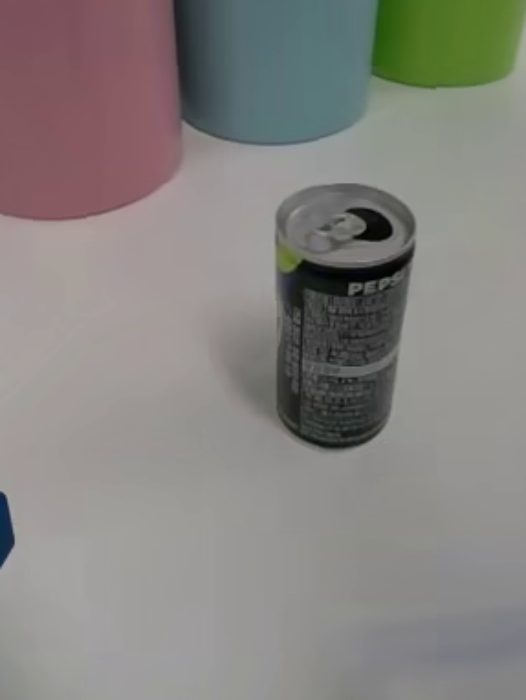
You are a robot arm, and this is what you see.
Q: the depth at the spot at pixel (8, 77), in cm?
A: Estimated at 38.3 centimetres.
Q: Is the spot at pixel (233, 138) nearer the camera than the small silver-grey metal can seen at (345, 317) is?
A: no
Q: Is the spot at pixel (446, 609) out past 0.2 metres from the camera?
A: yes
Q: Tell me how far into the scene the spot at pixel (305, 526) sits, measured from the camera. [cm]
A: 28.9 centimetres, roughly.
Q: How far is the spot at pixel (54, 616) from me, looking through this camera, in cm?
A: Maybe 26.6 centimetres.
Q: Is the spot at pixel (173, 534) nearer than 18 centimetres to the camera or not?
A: no
